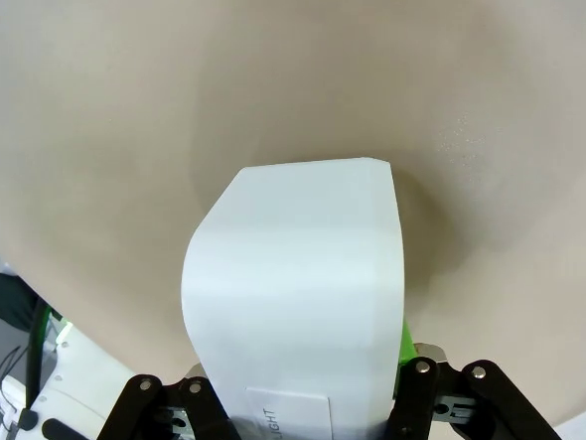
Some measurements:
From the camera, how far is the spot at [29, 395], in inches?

11.9 in or so.

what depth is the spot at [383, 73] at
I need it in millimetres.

Maybe 109 mm.

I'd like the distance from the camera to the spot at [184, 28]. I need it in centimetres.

That's 11.1 cm.

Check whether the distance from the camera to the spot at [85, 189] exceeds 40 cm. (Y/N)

N

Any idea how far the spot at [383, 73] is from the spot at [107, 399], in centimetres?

Close to 38.5 cm.

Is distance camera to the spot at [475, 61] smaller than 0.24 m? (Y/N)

Y

